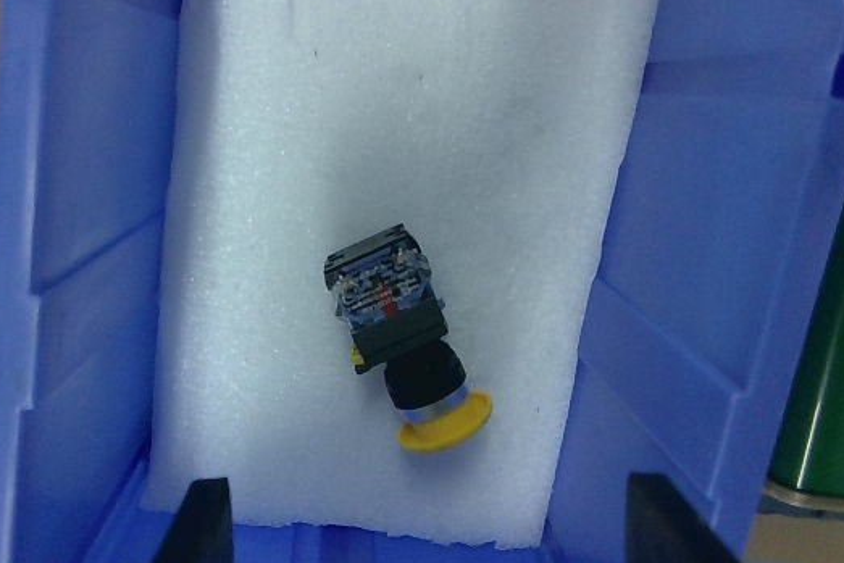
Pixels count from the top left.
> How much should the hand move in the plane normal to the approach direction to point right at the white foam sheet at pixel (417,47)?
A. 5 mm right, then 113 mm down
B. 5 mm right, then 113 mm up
B.
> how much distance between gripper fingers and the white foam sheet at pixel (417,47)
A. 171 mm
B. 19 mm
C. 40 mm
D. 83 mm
A.
